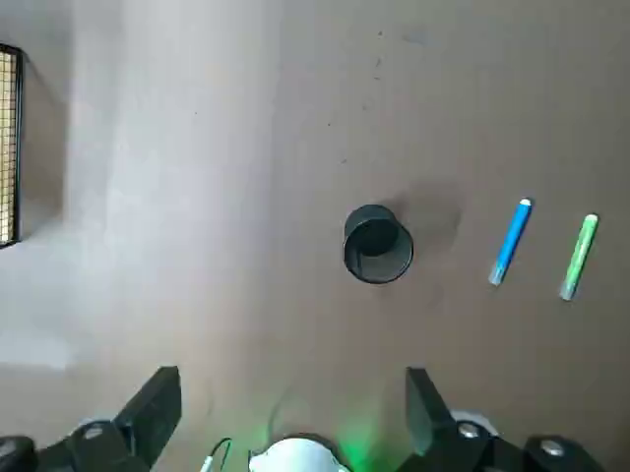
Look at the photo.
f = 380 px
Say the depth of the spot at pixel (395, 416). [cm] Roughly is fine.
It's about 67 cm away.
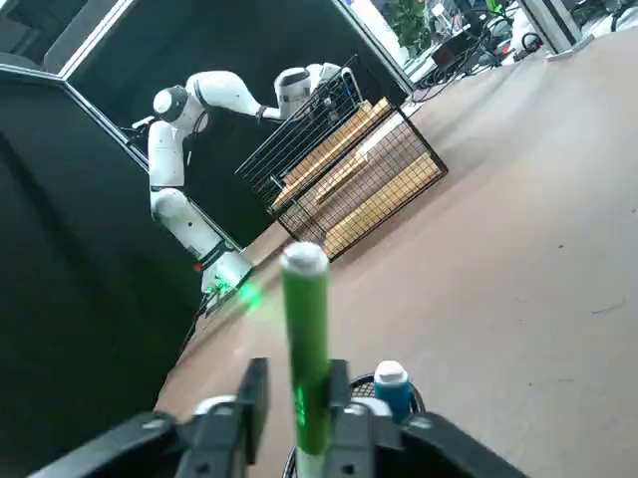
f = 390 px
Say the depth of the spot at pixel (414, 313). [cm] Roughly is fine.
It's about 41 cm away.
